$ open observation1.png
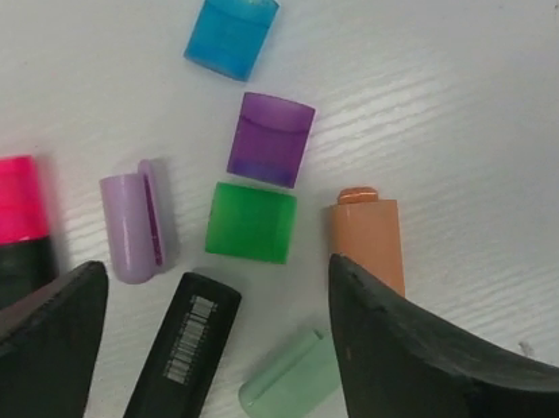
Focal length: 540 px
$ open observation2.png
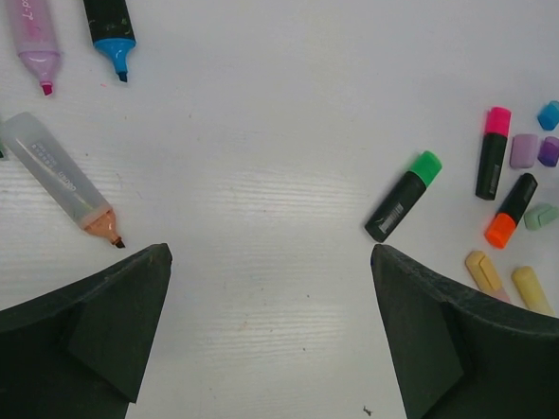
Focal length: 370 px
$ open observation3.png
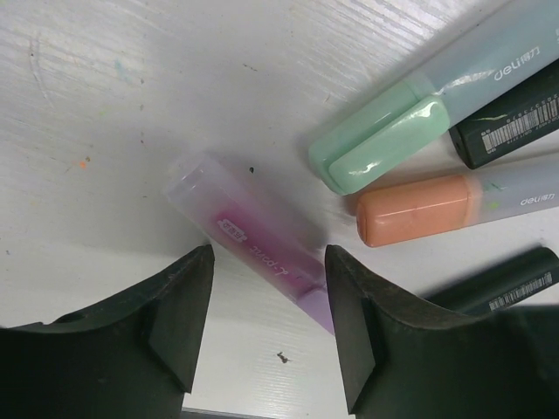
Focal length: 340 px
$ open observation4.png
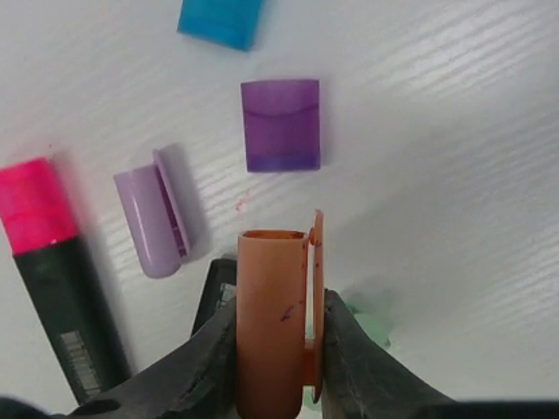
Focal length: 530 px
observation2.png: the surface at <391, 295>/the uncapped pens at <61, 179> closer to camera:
surface at <391, 295>
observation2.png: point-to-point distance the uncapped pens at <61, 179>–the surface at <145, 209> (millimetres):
56
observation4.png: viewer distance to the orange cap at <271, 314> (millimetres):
110
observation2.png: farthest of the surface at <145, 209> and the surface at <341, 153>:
surface at <341, 153>
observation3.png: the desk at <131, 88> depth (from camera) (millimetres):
107
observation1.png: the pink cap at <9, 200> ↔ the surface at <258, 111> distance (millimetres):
98
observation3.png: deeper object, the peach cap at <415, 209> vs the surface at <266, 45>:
peach cap at <415, 209>
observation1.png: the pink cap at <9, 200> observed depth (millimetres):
190
